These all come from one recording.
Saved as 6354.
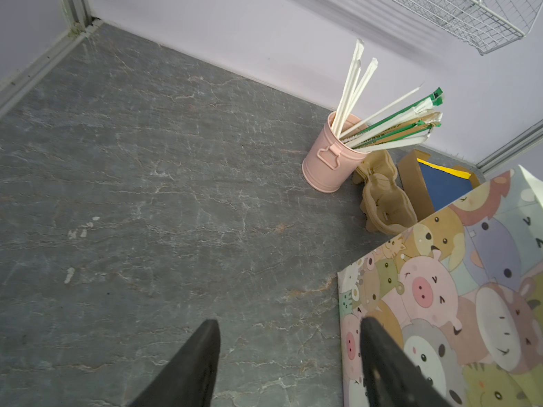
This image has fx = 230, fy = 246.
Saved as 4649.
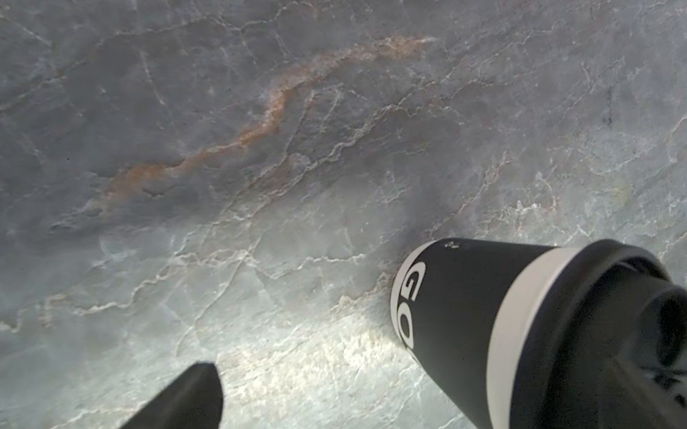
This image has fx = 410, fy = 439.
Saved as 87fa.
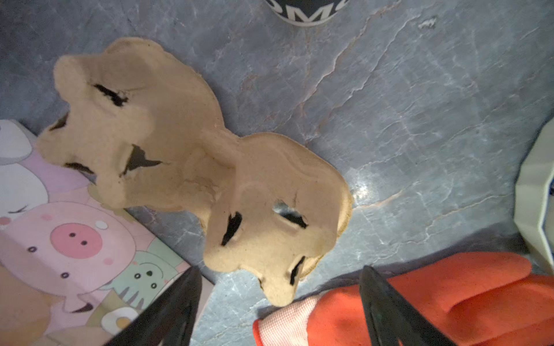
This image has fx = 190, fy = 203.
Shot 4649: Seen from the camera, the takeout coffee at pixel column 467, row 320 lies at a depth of 6.0 inches.
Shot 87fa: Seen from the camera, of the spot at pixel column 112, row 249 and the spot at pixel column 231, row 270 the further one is the spot at pixel column 112, row 249.
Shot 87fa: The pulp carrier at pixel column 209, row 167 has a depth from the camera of 5.6 inches.
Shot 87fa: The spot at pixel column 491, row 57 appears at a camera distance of 4.7 inches.
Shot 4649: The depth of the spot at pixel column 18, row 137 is 6.6 inches.
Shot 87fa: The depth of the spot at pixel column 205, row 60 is 5.3 inches.
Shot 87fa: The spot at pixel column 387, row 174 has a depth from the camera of 5.5 inches.
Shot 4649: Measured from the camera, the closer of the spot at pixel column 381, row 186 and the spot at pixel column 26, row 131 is the spot at pixel column 26, row 131.
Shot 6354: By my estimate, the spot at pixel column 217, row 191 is 15.4 inches from the camera.
